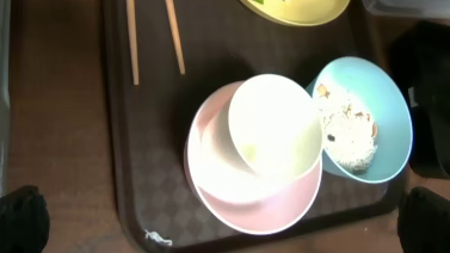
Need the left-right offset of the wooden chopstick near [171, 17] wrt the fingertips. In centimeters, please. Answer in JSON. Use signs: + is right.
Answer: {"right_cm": -4.6}
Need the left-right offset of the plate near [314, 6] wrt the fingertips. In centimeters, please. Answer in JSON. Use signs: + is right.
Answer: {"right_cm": 10.6}
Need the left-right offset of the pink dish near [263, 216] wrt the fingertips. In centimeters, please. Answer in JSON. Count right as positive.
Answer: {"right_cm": 3.4}
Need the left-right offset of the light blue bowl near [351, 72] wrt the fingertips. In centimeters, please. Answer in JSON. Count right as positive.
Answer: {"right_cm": 13.5}
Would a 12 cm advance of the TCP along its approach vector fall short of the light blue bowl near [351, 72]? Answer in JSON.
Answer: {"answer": true}
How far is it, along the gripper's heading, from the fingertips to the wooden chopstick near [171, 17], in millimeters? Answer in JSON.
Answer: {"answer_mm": 278}
